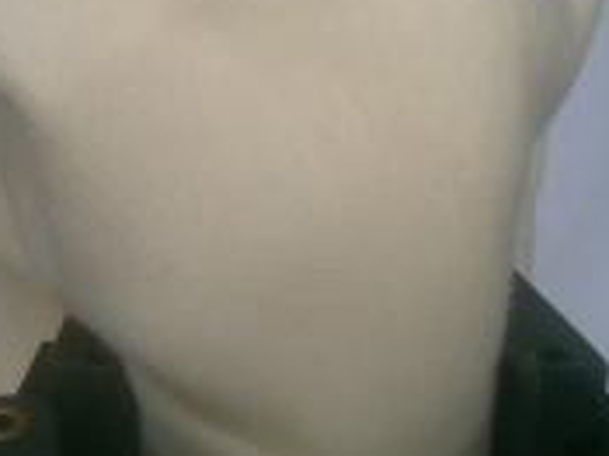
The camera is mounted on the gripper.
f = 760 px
Work out how far the surface at (488, 374) is from the camera's viewpoint. Answer in meters.
0.078 metres
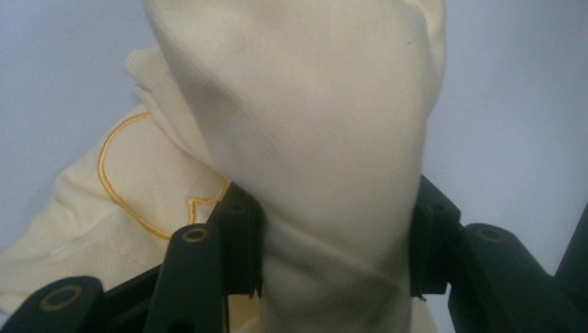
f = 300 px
Work out how far the surface at (176, 257) is from the camera's viewpoint. Answer in meters.
0.063 metres
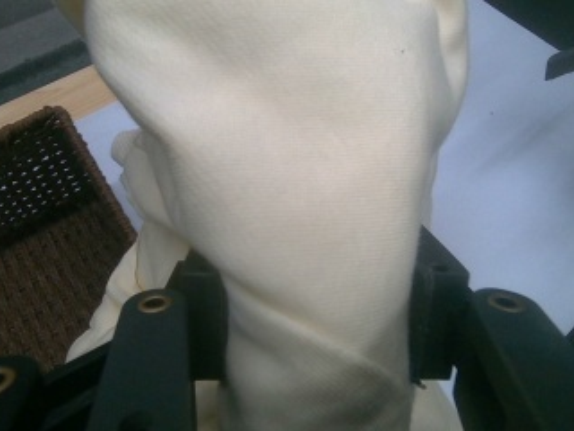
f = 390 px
Work out how far the surface at (313, 169) is from the camera's viewpoint. Answer in meters.
0.070 metres
